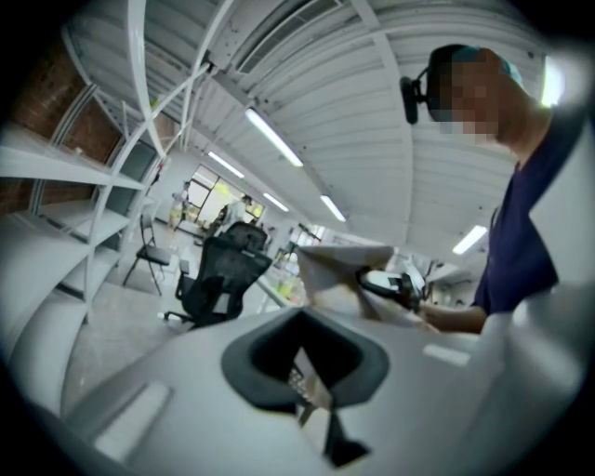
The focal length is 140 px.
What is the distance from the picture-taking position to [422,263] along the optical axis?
124.95 inches

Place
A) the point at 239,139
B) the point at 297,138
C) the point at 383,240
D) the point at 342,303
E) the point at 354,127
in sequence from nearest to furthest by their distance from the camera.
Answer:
the point at 342,303 → the point at 354,127 → the point at 297,138 → the point at 239,139 → the point at 383,240

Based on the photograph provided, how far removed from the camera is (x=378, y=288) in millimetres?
190

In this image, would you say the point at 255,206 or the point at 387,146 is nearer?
the point at 387,146

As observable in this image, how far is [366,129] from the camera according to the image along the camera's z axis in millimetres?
1389

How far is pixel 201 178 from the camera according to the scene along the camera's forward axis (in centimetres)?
387.5

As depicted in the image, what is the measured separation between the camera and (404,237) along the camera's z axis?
3308 millimetres

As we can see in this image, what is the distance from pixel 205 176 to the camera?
12.966 ft

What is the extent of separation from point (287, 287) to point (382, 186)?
2371 mm

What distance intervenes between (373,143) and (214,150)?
3888 millimetres

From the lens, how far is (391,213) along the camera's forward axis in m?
2.794

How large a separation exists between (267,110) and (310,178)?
1.488m

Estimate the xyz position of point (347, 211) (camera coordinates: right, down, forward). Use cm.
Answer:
(134.3, -74.7, 375.0)

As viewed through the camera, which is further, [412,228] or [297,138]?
[412,228]

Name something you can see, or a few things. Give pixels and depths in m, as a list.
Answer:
- cloth (335,264): 0.197 m

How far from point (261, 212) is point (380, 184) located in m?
3.380

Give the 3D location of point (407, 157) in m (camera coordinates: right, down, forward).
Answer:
(1.273, -0.948, 1.266)

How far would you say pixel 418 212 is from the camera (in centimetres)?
226.6
